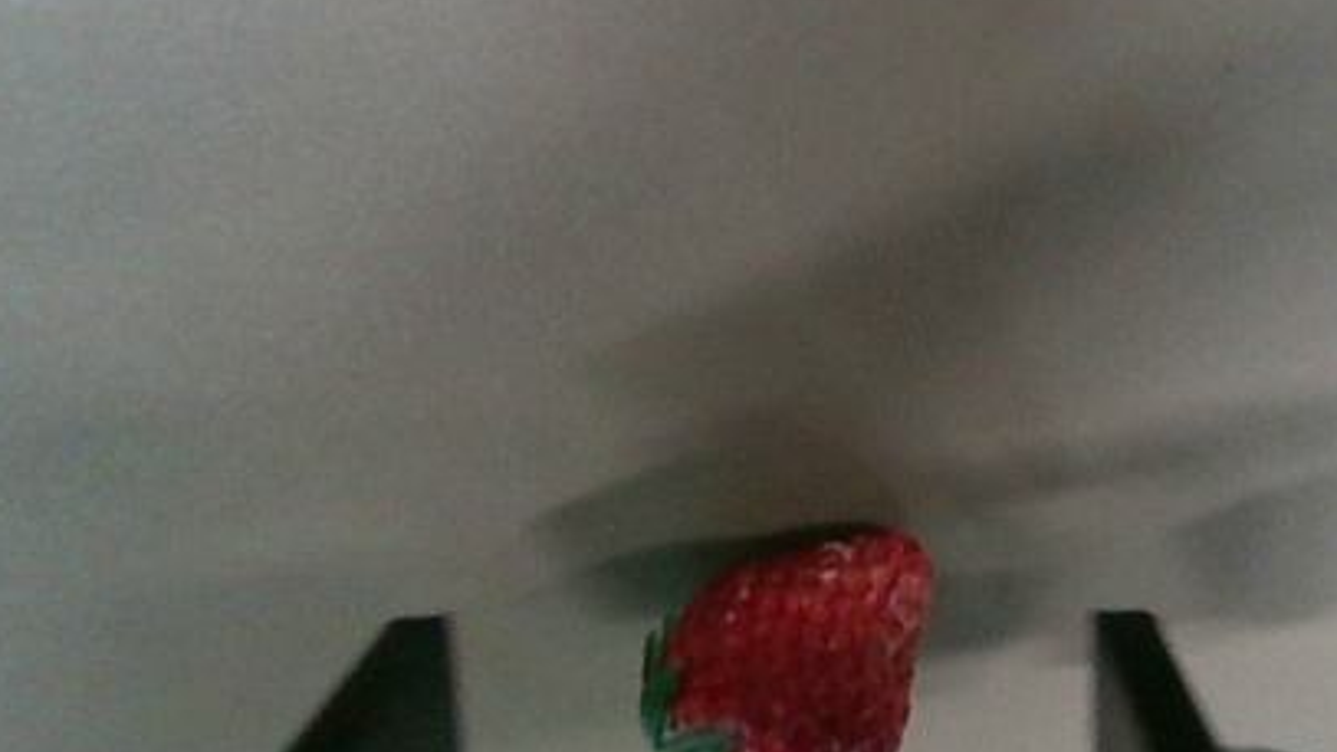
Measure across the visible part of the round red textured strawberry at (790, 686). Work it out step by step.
Physical size ≈ 3.2 cm
Edge pixels: (645, 658), (909, 710)
Size in the image = √((909 - 645)² + (710 - 658)²) = 269 px
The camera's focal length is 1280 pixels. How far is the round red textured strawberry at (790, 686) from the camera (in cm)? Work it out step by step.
Depth = focal length · physical size / size in the image = 1280 · 3.2 / 269 = 15.2 cm
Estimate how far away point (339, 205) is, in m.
0.132
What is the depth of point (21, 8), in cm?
12.1
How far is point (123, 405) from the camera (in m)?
0.148
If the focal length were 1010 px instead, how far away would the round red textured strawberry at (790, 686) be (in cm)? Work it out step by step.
Depth = focal length · physical size / size in the image = 1010 · 3.2 / 269 = 12.0 cm
